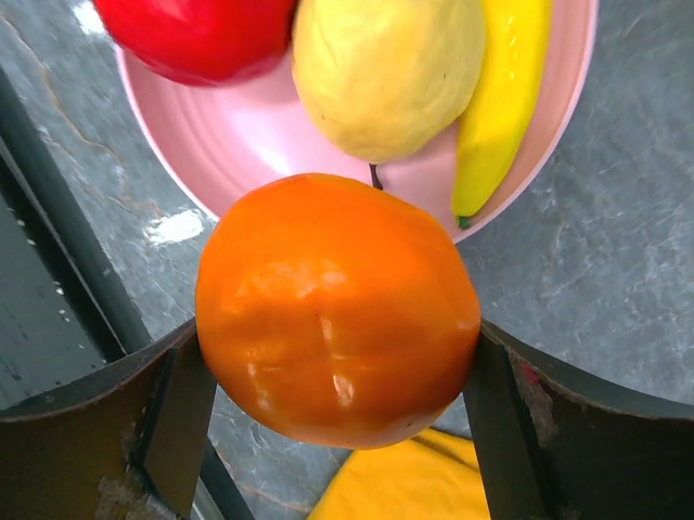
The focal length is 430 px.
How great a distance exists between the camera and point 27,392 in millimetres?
280

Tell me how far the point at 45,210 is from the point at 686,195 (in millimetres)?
357

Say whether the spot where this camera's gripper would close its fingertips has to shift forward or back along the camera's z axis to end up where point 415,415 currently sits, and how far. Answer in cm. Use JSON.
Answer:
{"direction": "back", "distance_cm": 4.2}

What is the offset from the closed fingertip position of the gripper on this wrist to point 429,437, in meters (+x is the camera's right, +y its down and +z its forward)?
(0.060, 0.101, 0.142)

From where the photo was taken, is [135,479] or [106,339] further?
[106,339]

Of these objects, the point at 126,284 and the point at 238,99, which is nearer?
the point at 238,99

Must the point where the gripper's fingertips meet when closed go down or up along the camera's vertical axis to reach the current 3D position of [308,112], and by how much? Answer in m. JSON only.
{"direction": "up", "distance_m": 0.078}

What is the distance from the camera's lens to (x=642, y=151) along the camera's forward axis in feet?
0.719

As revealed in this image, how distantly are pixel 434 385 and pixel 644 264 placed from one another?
8.22 inches

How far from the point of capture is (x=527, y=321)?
0.854 feet

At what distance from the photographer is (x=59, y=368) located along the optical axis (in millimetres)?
274

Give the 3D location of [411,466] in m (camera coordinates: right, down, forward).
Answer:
(0.046, 0.143, 0.293)

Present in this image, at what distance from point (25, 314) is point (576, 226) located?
33.1 centimetres

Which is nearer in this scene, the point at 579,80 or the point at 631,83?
the point at 579,80

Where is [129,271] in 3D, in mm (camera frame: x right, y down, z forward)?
(-127, 6, 248)

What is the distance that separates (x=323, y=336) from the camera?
0.098m

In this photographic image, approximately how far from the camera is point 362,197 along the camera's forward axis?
0.349 ft

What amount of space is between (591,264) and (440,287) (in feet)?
0.607

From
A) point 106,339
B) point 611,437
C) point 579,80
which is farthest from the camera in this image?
point 106,339

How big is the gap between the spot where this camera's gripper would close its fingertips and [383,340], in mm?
52

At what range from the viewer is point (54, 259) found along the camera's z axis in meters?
0.249

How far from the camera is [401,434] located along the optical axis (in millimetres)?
112

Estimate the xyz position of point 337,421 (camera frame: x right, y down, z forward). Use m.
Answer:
(-0.002, 0.040, 0.105)

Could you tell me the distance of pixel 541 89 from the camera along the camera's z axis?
18.8cm

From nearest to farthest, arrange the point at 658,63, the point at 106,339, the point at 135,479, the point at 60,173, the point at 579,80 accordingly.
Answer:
the point at 135,479
the point at 579,80
the point at 658,63
the point at 60,173
the point at 106,339

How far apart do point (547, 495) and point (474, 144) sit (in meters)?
0.141

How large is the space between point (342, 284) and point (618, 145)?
19.9cm
